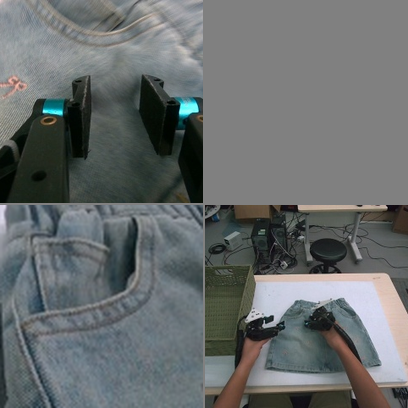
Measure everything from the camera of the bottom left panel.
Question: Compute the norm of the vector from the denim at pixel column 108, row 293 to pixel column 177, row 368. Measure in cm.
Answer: around 4.6 cm

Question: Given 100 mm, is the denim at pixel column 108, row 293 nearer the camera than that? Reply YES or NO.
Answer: NO

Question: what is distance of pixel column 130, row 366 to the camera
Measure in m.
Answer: around 0.167 m

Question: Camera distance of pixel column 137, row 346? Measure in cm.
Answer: around 17.4 cm

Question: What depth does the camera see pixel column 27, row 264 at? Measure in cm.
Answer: around 18.3 cm

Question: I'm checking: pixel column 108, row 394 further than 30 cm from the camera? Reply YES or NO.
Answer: NO

